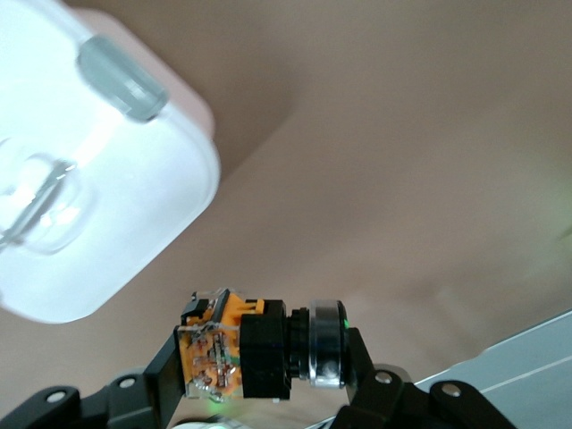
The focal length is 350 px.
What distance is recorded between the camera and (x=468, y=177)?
486 mm

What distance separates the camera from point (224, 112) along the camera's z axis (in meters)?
0.44

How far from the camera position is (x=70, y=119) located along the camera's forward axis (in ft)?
0.92

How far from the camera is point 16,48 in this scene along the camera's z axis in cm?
25.1

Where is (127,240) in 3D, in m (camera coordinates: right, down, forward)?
(-0.166, 0.026, 0.355)

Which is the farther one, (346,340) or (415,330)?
(415,330)

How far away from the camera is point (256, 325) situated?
0.14 metres

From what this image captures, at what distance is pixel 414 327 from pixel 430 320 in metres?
0.03

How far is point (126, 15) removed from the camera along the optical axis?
375 mm

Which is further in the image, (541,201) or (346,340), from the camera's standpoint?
(541,201)

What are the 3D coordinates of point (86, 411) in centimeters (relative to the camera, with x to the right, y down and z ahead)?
(-6.1, 5.9, 10.4)

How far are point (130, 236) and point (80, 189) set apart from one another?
0.06 metres

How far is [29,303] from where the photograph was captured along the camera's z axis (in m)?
0.40

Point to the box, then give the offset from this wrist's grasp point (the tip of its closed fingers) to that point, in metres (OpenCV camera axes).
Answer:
[90,188], offset (-0.173, -0.086, 0.156)

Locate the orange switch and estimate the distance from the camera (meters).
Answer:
[240, 350], 0.130 meters

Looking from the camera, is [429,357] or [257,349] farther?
[429,357]

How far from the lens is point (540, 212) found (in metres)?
0.52

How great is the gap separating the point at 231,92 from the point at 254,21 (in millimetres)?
83

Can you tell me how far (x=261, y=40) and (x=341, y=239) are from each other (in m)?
0.31
